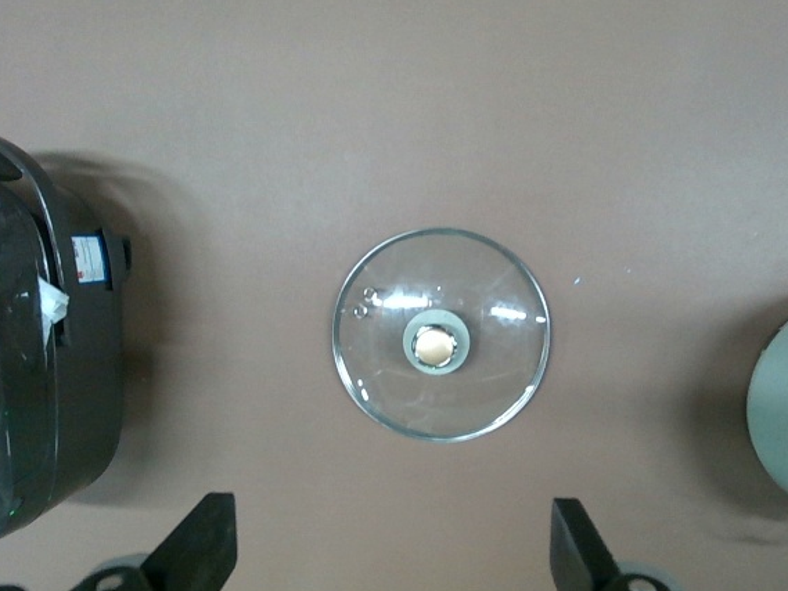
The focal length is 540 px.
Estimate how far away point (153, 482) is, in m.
0.65
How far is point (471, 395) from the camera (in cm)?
60.7
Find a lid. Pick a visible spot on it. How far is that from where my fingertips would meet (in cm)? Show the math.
Where the fingertips would meet: pixel (394, 527), depth ~ 16.4 cm
Lid: pixel (441, 332), depth ~ 54.3 cm
Forward = object depth - fingertip depth = 54.3 - 16.4 = 37.9 cm
Right of the fingertips ~ 2.3 cm
Down from the fingertips ~ -5.4 cm
Total distance = sqrt(forward**2 + right**2 + down**2) = sqrt(37.9**2 + 2.3**2 + (-5.4)**2) = 38.4 cm
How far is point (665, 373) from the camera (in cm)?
58.8
